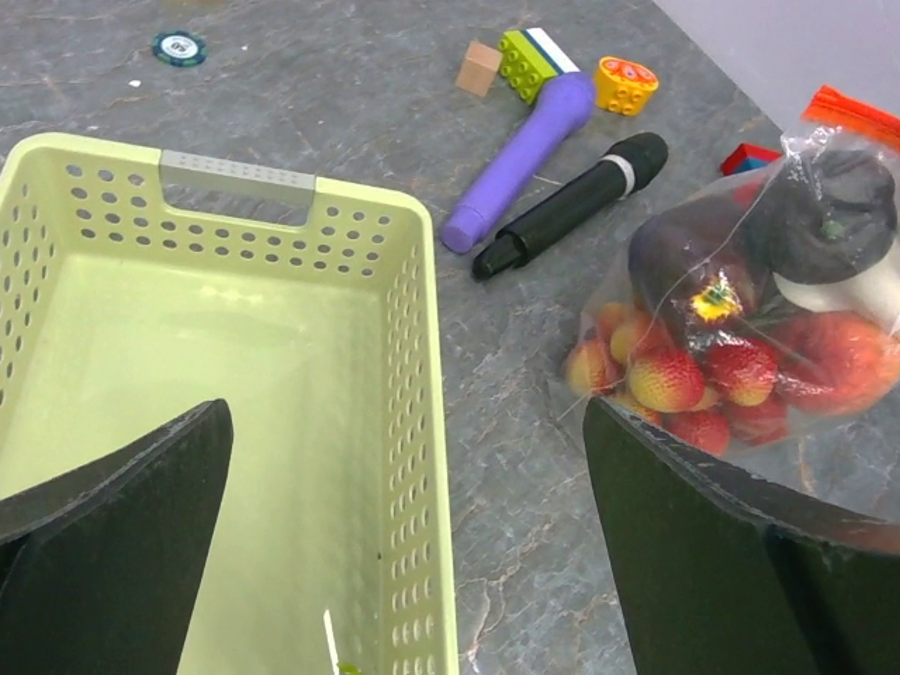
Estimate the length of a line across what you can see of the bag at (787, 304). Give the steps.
Physical span ≈ 12.4 cm
Opposite edges: (702, 191), (867, 408)
Span in pixels = √((867 - 702)² + (408 - 191)²) = 273 px
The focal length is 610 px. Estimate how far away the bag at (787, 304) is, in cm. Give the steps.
Distance = focal length × physical span / span in pixels = 610 × 12.4 / 273 = 27.7 cm
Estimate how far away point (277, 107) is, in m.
0.469
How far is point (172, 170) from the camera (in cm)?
31.1
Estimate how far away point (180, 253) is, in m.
0.363
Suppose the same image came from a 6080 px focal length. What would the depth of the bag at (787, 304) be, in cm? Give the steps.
Distance = focal length × physical span / span in pixels = 6080 × 12.4 / 273 = 276.2 cm
